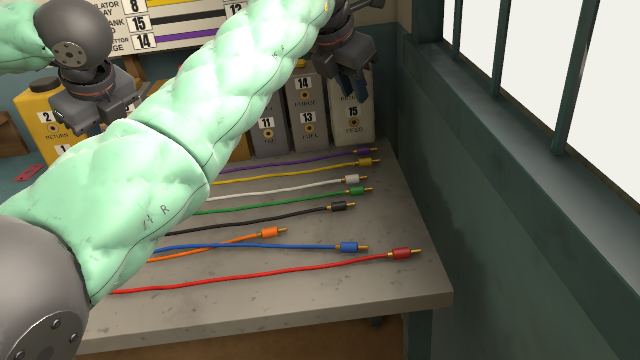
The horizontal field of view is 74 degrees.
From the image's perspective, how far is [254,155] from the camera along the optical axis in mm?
884

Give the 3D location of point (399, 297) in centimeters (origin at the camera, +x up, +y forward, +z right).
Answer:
(-14.9, 53.6, 10.1)

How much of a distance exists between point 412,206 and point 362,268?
0.157 m

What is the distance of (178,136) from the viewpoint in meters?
0.329

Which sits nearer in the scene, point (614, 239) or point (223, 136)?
point (614, 239)

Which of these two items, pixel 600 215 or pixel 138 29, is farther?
pixel 138 29

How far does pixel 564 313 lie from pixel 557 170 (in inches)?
5.93

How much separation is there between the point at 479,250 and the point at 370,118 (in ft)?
1.154

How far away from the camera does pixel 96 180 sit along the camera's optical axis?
0.917 feet

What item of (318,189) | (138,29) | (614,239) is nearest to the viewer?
(614,239)

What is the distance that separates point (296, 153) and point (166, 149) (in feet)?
1.842

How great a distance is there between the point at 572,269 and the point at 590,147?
0.323 ft

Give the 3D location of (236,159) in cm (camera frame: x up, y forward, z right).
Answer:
(4.2, 86.6, -17.1)

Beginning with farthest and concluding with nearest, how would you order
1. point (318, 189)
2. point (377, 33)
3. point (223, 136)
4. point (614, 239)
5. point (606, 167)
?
point (377, 33) > point (318, 189) > point (223, 136) > point (606, 167) > point (614, 239)

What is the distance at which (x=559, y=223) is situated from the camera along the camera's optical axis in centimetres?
29.2

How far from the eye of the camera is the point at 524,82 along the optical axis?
405 millimetres

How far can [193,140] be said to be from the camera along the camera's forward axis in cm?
33.7

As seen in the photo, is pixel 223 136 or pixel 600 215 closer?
pixel 600 215

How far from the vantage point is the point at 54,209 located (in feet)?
0.882

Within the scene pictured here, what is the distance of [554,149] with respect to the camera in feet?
1.091

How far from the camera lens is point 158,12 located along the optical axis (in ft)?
2.625

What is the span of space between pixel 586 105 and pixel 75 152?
376mm

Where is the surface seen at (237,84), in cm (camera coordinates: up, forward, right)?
(8.6, 38.0, -7.4)
